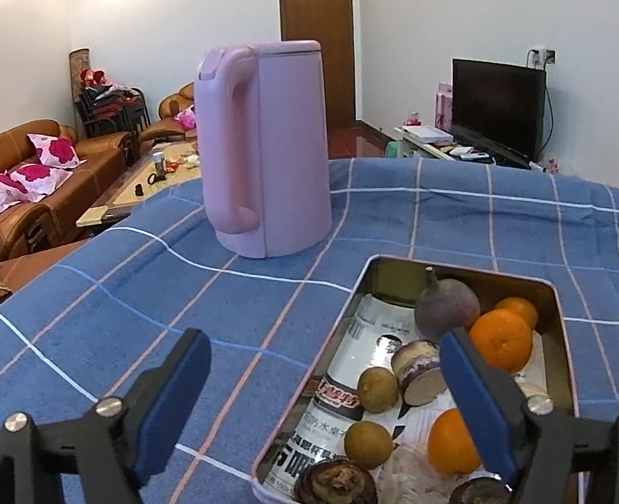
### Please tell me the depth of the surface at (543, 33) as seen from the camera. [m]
1.21

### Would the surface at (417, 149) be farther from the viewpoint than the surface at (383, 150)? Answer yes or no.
No

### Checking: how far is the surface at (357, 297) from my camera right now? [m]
0.25

